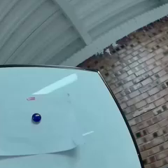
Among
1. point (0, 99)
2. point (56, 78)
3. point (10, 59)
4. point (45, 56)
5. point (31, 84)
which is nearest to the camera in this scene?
point (0, 99)

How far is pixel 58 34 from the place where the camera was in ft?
5.41

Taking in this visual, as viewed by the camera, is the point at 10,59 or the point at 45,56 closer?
the point at 10,59

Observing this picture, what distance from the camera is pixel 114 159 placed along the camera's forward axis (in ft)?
1.07

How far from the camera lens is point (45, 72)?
1.545 feet

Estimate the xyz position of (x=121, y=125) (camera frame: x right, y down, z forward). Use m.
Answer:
(0.172, 0.169, 0.460)

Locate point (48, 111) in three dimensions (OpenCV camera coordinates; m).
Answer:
(-0.114, 0.088, 0.330)

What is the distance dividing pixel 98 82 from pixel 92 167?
1.391 ft

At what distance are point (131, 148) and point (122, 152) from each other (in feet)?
0.21

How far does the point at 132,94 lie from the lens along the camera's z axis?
1.19 meters

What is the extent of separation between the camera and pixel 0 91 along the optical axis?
0.977 ft

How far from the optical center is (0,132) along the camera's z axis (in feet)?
0.66

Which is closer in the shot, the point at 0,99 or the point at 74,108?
the point at 0,99

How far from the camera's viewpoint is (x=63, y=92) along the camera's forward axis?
42.8 cm

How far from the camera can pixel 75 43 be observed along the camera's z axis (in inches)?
73.85

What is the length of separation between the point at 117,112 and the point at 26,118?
0.40 metres

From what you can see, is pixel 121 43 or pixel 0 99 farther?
pixel 121 43

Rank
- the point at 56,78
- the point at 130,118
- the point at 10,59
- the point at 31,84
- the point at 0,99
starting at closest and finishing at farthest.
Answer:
1. the point at 0,99
2. the point at 31,84
3. the point at 56,78
4. the point at 130,118
5. the point at 10,59

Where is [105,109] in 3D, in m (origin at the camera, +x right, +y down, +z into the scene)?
(0.096, 0.106, 0.475)

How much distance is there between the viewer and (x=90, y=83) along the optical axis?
563 mm

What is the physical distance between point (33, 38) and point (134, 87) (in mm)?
1456

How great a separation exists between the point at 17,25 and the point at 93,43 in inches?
43.24

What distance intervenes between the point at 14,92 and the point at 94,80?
40.8 centimetres
